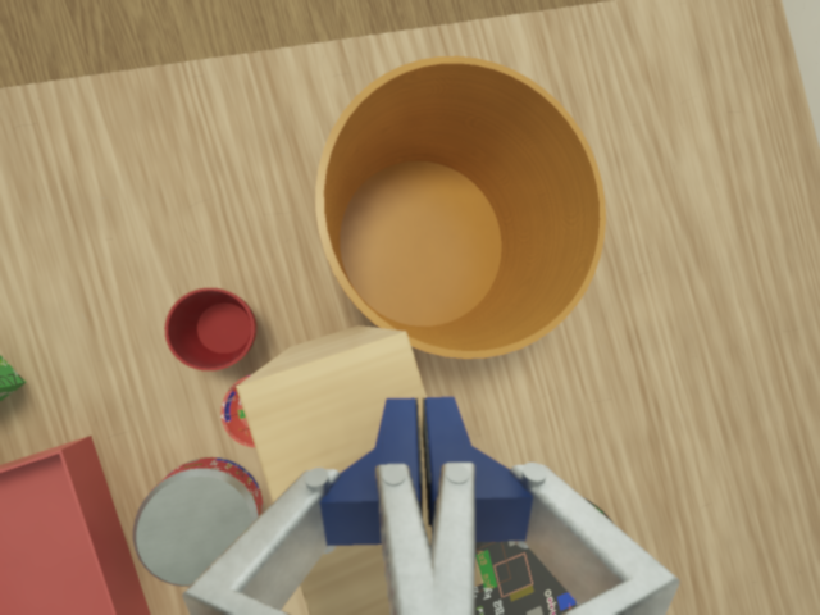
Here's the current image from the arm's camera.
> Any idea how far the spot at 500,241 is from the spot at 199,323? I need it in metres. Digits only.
0.269
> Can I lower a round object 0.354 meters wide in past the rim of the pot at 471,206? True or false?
False
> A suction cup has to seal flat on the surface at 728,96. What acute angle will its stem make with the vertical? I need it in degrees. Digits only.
0
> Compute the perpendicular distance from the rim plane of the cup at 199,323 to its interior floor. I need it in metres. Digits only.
0.043
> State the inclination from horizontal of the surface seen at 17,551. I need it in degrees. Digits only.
0
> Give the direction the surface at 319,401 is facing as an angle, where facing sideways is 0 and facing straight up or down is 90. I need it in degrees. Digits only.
90
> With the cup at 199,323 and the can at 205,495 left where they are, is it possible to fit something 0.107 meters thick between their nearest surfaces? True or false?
False
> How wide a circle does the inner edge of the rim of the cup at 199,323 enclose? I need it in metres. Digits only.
0.055
